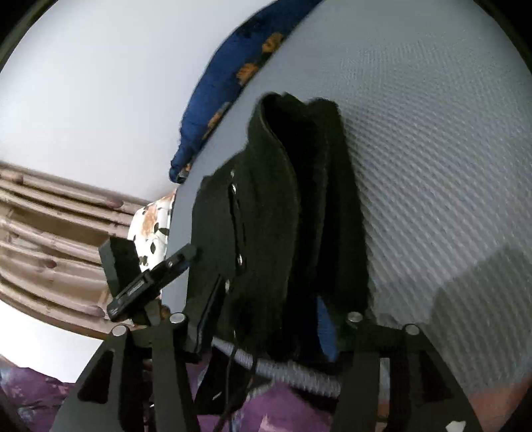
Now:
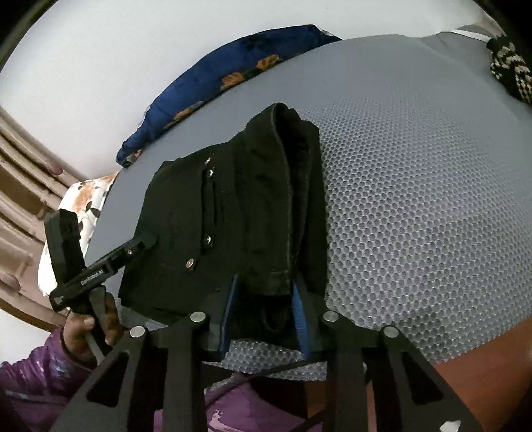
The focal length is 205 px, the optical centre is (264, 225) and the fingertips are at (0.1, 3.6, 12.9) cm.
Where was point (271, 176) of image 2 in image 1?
[276, 181]
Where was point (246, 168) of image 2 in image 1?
[258, 177]
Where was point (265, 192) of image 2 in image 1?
[274, 200]
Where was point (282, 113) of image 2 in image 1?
[276, 105]
